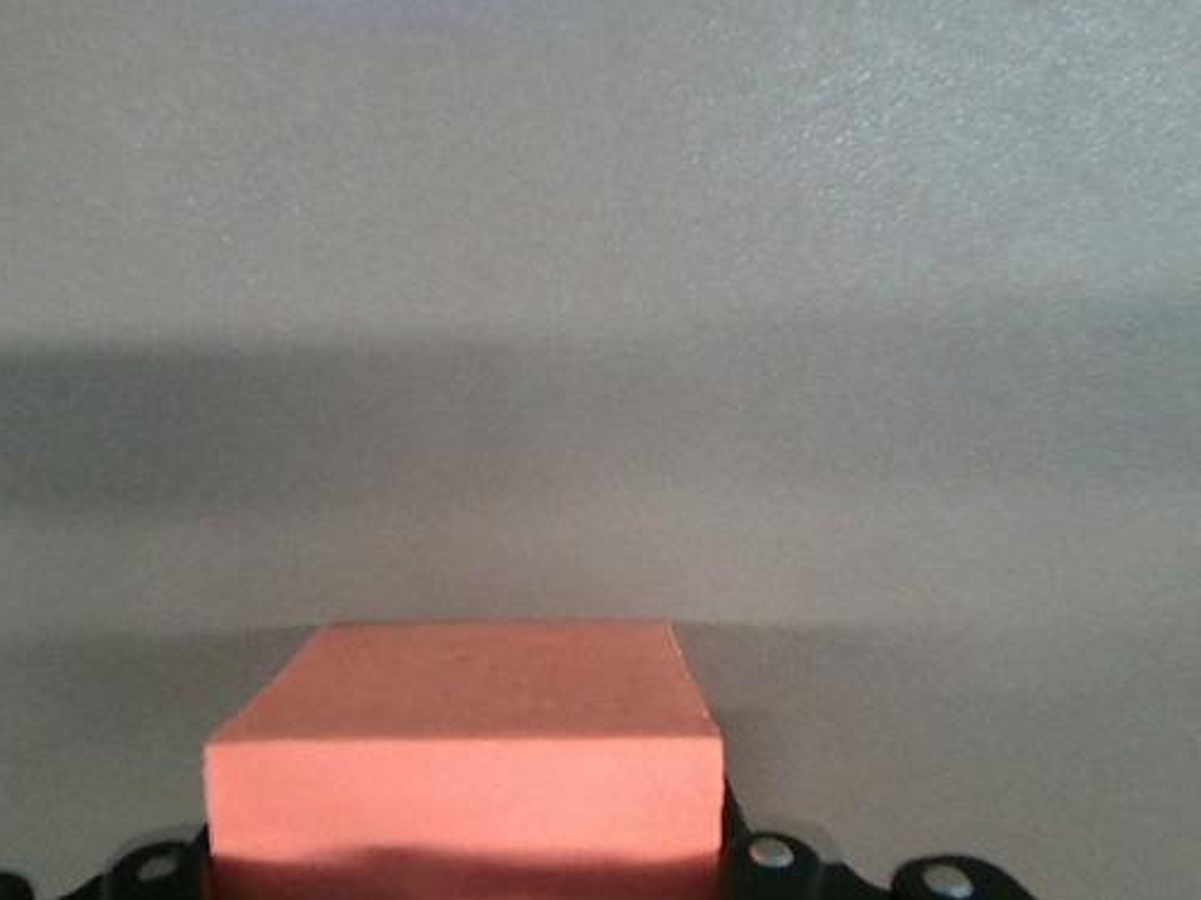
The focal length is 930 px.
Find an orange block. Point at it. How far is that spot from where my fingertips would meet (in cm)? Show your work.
Where the fingertips would meet: at (490, 756), depth ≈ 16.4 cm
Orange block: at (458, 804), depth ≈ 10.7 cm
Ahead = object depth − fingertip depth = 10.7 − 16.4 = -5.7 cm
Right of the fingertips ≈ 0.0 cm
Down from the fingertips ≈ -1.5 cm
Distance = √(ahead² + right² + down²) = √((-5.7)² + 0.0² + (-1.5)²) = 5.9 cm
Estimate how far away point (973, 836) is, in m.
0.17
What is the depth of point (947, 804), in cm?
16.8
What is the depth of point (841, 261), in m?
0.15
